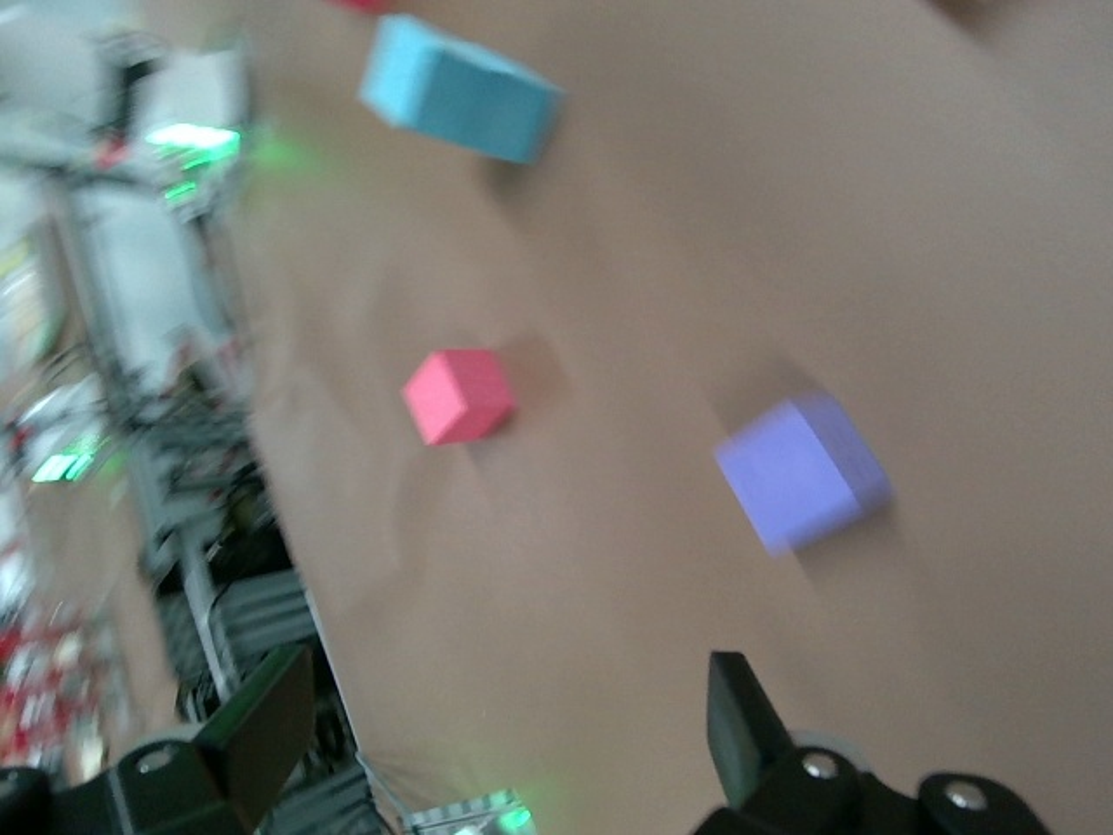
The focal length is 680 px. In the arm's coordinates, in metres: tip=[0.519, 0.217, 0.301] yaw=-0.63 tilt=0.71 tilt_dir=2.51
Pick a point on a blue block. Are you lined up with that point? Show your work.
Blue block: pixel (806, 477)
Spot straight below the gripper: (846, 489)
Error right in the picture ~ -0.021 m
Error up in the picture ~ 0.003 m
Picture right, in the arm's axes = (cos(yaw), sin(yaw)) = (cos(-0.63), sin(-0.63)) = (0.808, -0.589)
Picture up, in the arm's axes = (-sin(yaw), cos(yaw)) = (0.589, 0.808)
Move = error right * picture right + error up * picture up = -0.021 * (0.808, -0.589) + 0.003 * (0.589, 0.808) = (-0.015, 0.015) m
Goal = tip + move = (0.519, 0.217) + (-0.015, 0.015) = (0.504, 0.232) m
Length of the move = sqrt((-0.015)**2 + 0.015**2) = 0.021 m
Lined up (within 0.02 m)? 0.021 >= 0.02, so no
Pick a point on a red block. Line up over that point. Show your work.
Red block: pixel (458, 395)
Spot straight below the gripper: (846, 489)
Error right in the picture ~ -0.307 m
Error up in the picture ~ 0.035 m
Picture right, in the arm's axes = (cos(yaw), sin(yaw)) = (cos(-0.63), sin(-0.63)) = (0.808, -0.589)
Picture up, in the arm's axes = (-sin(yaw), cos(yaw)) = (0.589, 0.808)
Move = error right * picture right + error up * picture up = -0.307 * (0.808, -0.589) + 0.035 * (0.589, 0.808) = (-0.227, 0.209) m
Goal = tip + move = (0.519, 0.217) + (-0.227, 0.209) = (0.292, 0.426) m
Length of the move = sqrt((-0.227)**2 + 0.209**2) = 0.309 m
Lined up before moving (within 0.02 m)? 0.309 >= 0.02, so no
